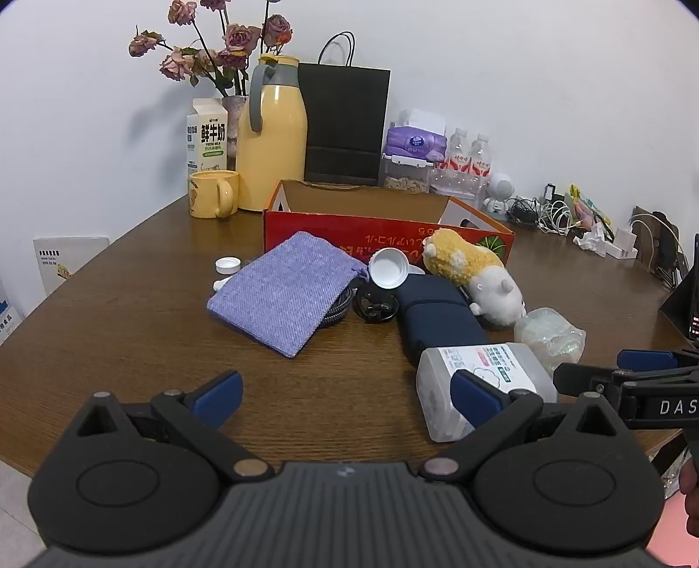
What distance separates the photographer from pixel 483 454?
0.063m

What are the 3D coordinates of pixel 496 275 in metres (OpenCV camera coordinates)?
(0.155, -0.017, 0.313)

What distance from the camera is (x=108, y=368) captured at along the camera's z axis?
203 mm

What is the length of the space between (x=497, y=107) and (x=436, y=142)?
30.4 centimetres

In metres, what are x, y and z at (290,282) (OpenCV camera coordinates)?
(-0.051, -0.009, 0.293)

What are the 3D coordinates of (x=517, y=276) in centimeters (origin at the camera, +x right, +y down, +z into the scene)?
(26.5, -2.4, 45.9)

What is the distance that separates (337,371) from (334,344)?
33 millimetres

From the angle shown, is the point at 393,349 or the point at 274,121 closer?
the point at 393,349

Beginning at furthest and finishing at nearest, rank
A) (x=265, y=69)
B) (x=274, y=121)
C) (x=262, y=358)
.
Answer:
1. (x=274, y=121)
2. (x=265, y=69)
3. (x=262, y=358)

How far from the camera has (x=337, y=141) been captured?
68.0 cm

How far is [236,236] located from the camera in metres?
0.475

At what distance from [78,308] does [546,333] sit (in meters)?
0.451

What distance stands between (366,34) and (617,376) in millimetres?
875

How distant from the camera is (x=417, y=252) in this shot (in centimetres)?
39.2

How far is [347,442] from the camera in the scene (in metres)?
0.186

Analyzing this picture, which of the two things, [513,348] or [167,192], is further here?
[167,192]

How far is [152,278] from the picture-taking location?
0.336 metres

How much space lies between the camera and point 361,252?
38.4 centimetres

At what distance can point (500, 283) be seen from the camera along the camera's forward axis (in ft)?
0.954

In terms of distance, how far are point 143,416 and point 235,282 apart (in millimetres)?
217

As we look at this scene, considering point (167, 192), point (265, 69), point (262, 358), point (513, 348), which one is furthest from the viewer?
point (167, 192)

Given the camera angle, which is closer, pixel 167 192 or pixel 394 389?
pixel 394 389

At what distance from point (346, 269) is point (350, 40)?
2.272 feet
